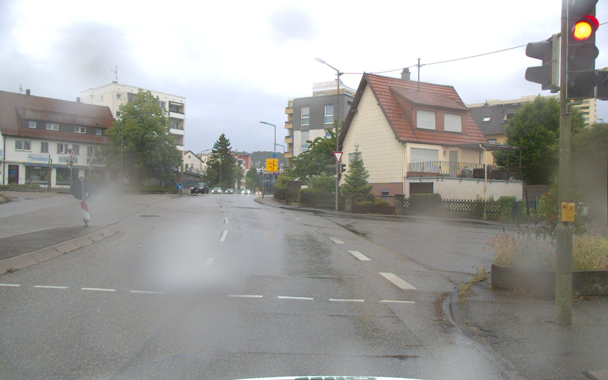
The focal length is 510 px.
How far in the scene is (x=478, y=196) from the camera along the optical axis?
1240 inches

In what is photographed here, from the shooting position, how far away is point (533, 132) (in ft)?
130

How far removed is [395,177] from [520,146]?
850 cm

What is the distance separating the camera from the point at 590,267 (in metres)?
6.81

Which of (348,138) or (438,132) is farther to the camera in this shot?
(348,138)

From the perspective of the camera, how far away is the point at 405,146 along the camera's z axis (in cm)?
3284

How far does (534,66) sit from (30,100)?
267 ft

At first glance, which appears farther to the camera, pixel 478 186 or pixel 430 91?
pixel 430 91

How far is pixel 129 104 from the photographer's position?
75330mm

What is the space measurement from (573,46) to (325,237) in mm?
10399

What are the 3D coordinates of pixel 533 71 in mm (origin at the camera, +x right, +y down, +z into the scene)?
(2573, -1265, 5857)

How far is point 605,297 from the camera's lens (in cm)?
659

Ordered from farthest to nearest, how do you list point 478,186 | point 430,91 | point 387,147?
point 430,91 → point 387,147 → point 478,186

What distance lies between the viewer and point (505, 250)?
772 cm

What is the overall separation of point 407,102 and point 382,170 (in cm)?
469

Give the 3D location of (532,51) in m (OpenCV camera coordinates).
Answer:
(2.58, -1.49, 5.91)

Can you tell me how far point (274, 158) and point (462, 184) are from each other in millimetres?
34438

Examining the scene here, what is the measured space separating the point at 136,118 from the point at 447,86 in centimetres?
4800

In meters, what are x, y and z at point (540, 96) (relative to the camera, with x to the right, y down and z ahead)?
(18.51, -6.93, 40.91)

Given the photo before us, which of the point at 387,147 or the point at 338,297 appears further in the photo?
the point at 387,147

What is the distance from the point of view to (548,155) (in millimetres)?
38849

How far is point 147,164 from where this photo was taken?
74.9 m

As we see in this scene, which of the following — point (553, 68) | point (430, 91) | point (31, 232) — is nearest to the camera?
point (553, 68)
